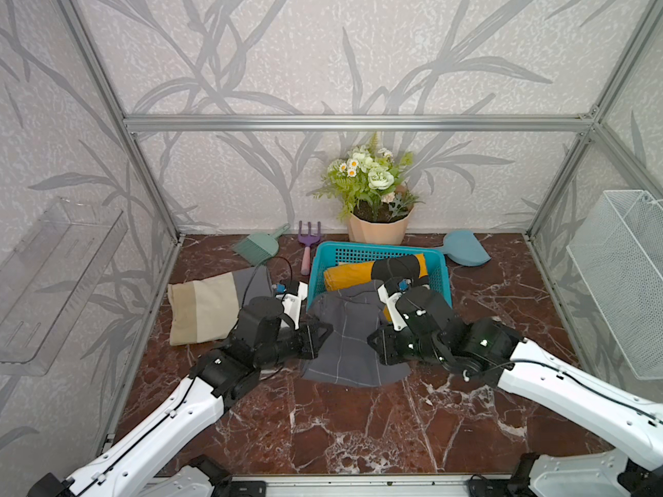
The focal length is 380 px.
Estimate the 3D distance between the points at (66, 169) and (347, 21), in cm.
67.5
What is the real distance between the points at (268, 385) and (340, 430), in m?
0.201
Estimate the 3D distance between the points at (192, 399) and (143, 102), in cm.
78.2
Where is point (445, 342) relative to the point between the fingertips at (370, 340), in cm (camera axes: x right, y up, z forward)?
9.0, 3.9, -20.2
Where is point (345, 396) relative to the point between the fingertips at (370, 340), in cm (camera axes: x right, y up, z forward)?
-4.5, -16.2, 15.2
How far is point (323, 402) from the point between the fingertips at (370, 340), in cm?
24.2
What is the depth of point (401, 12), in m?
0.796
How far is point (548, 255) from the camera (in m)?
1.215
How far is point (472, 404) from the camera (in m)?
0.881
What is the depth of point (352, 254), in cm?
107.5
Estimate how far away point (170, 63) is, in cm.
87.2
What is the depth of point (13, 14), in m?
0.667
